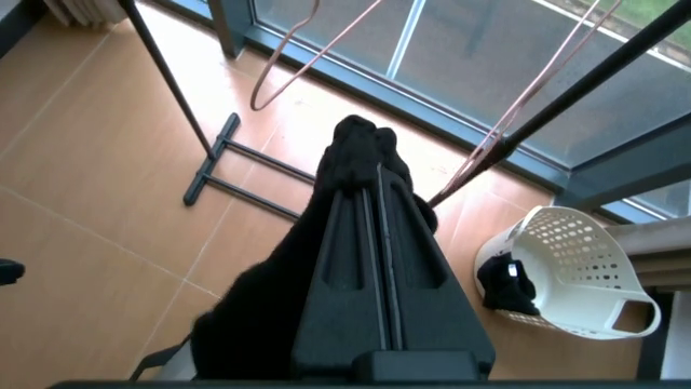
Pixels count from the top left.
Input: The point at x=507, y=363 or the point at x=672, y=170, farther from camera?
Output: The point at x=507, y=363
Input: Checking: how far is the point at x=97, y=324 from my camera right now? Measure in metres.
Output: 1.13 m
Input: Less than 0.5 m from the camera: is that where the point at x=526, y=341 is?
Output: Nope
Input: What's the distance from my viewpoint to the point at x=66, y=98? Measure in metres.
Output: 1.32 m
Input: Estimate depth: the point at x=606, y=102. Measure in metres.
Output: 1.07 m
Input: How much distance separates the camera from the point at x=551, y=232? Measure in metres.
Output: 1.24 m
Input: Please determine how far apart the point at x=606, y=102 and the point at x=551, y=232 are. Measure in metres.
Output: 0.46 m
